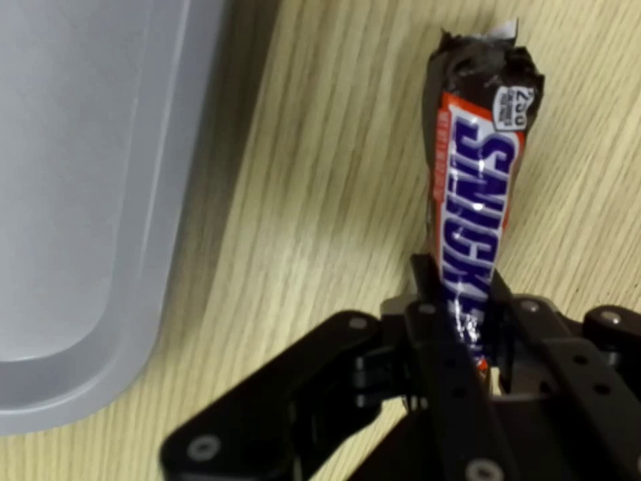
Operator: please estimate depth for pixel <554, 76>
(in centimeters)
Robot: It's about 15 centimeters away.
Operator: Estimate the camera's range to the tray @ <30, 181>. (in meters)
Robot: Approximately 0.16 meters.
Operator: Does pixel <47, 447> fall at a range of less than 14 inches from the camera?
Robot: Yep.
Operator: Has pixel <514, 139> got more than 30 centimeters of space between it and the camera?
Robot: Nope.
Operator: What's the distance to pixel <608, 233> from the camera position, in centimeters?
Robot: Depth: 17 centimeters.
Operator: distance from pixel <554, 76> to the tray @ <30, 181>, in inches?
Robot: That's roughly 7 inches.
